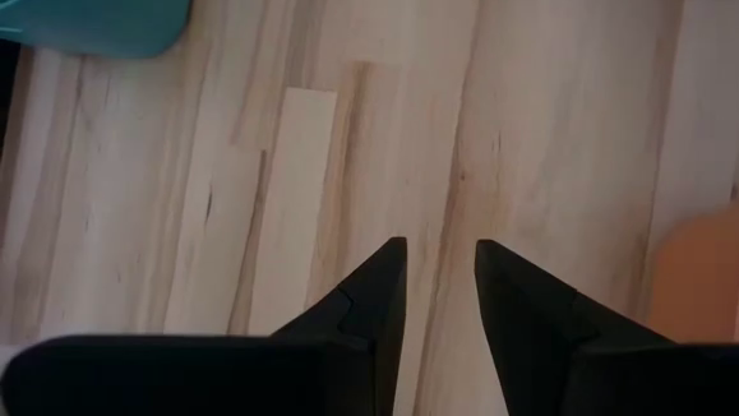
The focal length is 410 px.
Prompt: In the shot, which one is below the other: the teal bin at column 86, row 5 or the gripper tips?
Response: the gripper tips

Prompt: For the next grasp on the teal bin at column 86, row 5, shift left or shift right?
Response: left

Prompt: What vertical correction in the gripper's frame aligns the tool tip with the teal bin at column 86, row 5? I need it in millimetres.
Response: up: 76

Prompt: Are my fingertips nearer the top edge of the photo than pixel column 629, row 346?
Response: yes

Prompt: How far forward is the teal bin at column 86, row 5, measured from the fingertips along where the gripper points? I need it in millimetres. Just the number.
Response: 169

